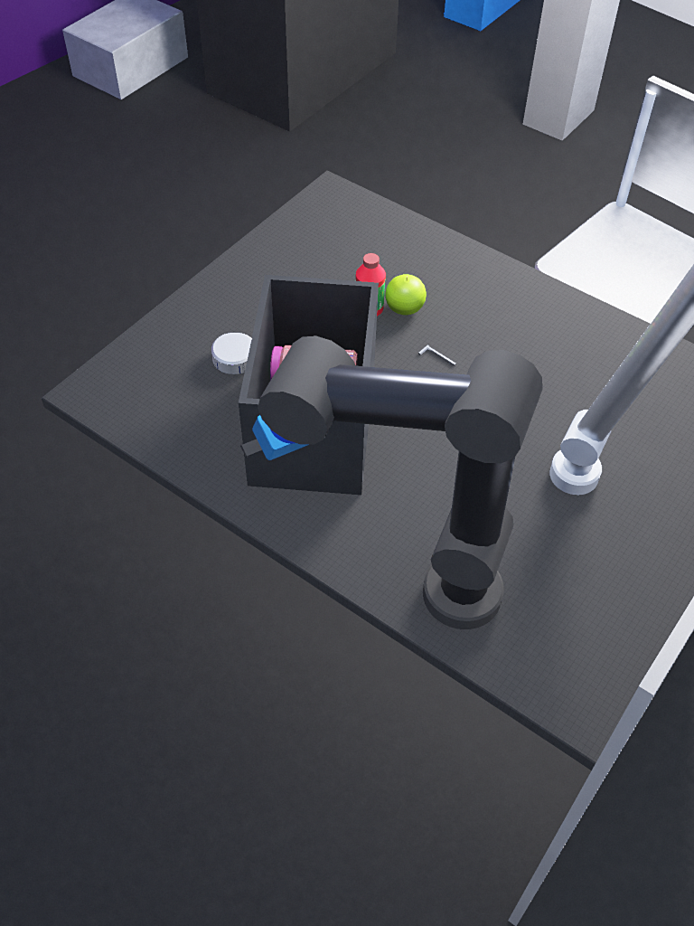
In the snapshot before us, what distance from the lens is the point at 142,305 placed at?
3.274 meters

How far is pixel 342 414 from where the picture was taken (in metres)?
1.275

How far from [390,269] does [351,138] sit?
194.6cm

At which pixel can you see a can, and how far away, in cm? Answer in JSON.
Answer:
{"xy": [230, 353], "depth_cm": 189.5}

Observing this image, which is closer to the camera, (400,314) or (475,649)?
(475,649)

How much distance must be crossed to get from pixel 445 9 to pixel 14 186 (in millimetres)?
2045

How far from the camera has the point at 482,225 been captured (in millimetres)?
3542

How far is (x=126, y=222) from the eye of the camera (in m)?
3.530

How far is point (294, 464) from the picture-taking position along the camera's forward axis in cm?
168.7

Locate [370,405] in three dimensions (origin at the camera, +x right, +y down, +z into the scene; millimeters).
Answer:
(29, -72, 1257)

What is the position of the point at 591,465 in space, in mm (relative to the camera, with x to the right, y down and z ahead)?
(419, 4, 1714)

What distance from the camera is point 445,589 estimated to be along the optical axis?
5.147ft

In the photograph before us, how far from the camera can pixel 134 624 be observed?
2.558m

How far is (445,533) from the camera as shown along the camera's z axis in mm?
1473

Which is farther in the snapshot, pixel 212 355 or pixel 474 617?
pixel 212 355

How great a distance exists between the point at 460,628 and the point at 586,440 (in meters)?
0.371

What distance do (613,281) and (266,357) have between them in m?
1.294

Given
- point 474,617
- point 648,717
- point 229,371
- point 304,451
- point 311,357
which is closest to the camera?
point 311,357
